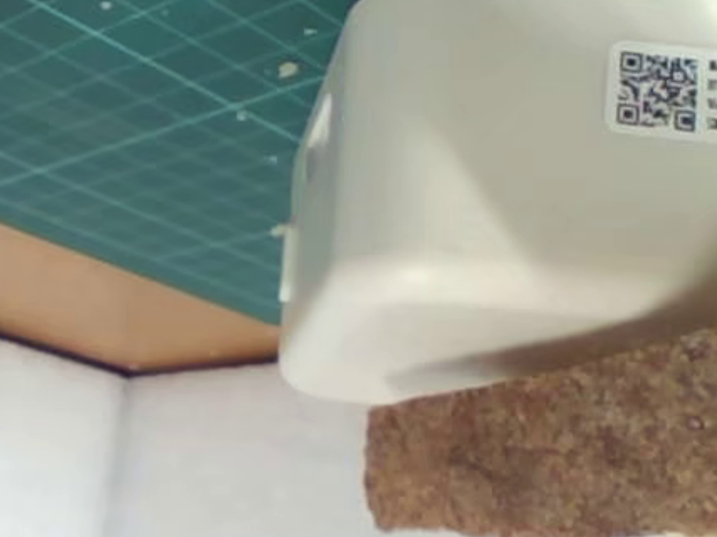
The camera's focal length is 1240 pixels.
distance from camera to pixel (10, 182) - 0.365 metres
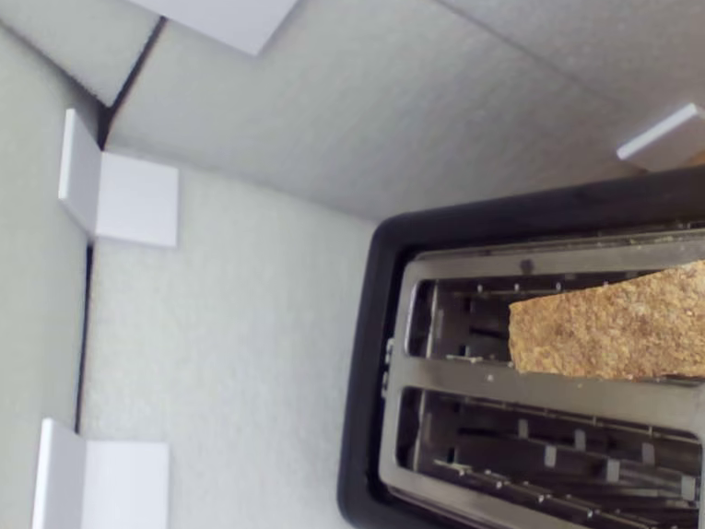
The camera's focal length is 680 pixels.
distance from camera to pixel (212, 160) - 0.590 metres
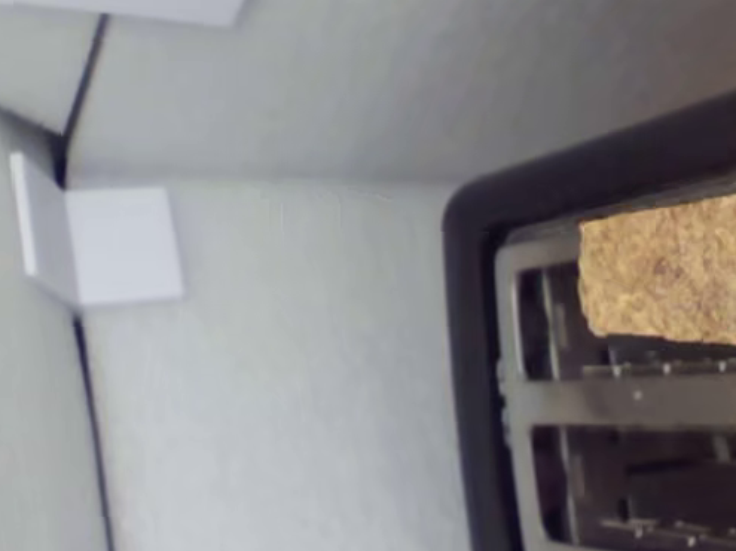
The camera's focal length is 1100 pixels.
distance from camera to pixel (301, 190) - 0.704 metres
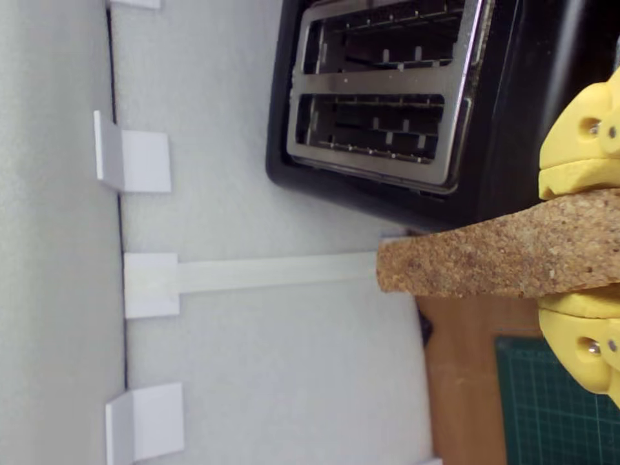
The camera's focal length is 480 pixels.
distance from camera to pixel (57, 254) - 0.412 metres
